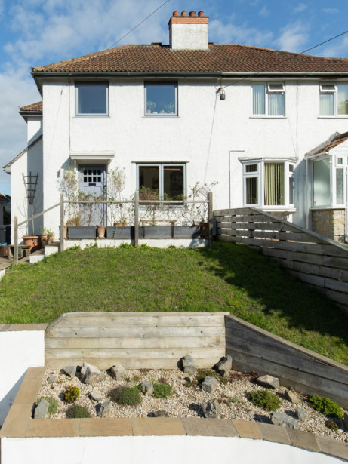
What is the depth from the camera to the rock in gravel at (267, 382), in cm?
470.3
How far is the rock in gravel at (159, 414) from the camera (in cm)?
424.6
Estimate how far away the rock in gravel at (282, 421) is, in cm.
395.3
